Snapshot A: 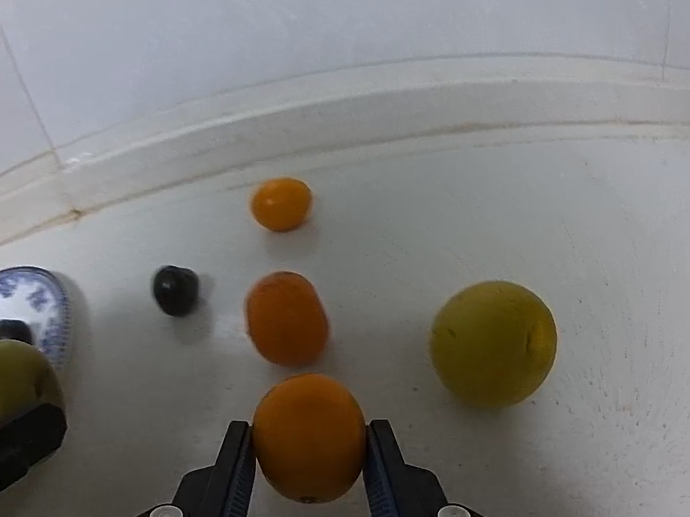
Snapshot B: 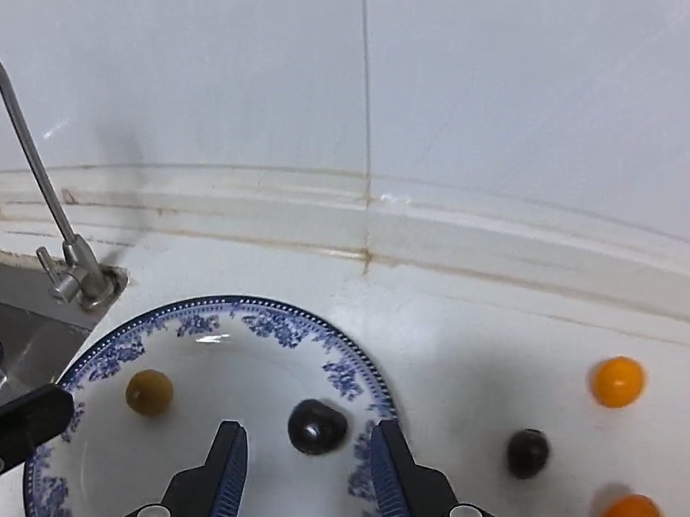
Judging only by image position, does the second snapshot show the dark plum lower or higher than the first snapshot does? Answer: Lower.
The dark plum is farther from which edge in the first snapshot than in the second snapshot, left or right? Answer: Right.
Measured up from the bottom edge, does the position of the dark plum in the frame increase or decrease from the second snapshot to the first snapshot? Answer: Increase.
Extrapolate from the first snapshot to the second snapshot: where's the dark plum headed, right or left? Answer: Right.
